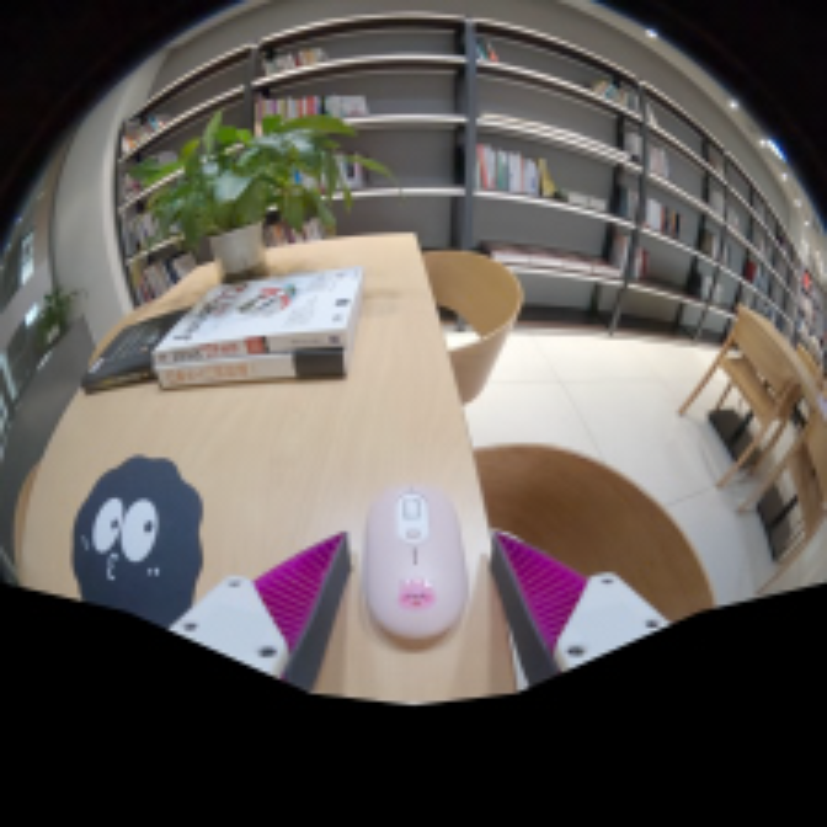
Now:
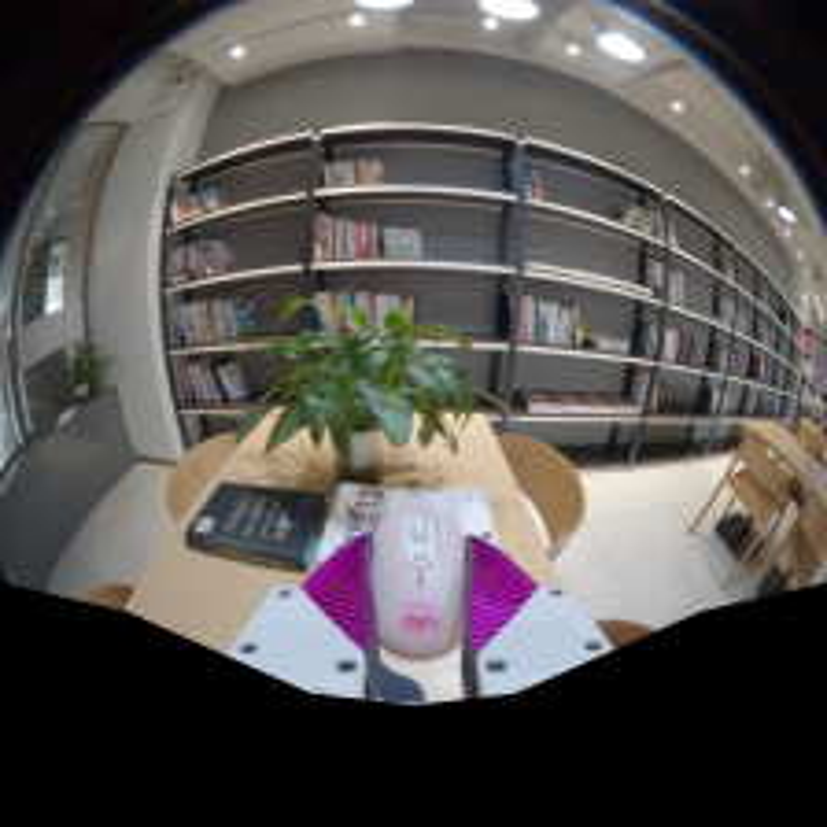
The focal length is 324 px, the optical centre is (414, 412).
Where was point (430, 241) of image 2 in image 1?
[375, 104]
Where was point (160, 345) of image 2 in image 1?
[117, 258]
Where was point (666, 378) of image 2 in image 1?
[650, 247]
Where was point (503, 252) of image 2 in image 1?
[457, 108]
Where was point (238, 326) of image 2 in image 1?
hidden
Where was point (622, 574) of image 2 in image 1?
[602, 442]
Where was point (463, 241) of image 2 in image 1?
[412, 102]
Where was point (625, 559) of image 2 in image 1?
[606, 427]
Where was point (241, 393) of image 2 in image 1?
hidden
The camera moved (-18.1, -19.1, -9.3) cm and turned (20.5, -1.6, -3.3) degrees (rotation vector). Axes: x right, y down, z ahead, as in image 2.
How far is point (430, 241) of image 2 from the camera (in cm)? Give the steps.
Same point in image 1: (375, 104)
Lens distortion: too large to triangulate
Estimated depth ≈ 175.9 cm
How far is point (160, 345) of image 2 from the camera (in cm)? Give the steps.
Same point in image 1: (117, 258)
Lens distortion: too large to triangulate
Estimated depth ≈ 163.1 cm
